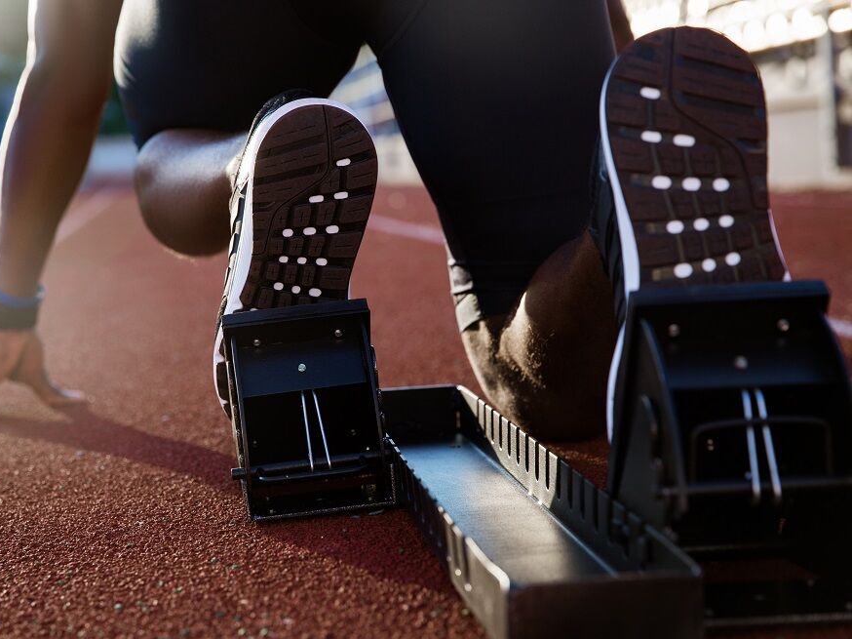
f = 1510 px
**Find the distance between the black running shoe at <682, 171> and the camera. Reply in plain English.**
Roughly 948 mm.

**need width of the starting block at <306, 411>
Reply in plain English.**
I'd put it at 105 mm.

**Give me the width of the black running shoe at <682, 171>, please. Reply in plain English.**
Probably around 104 mm.

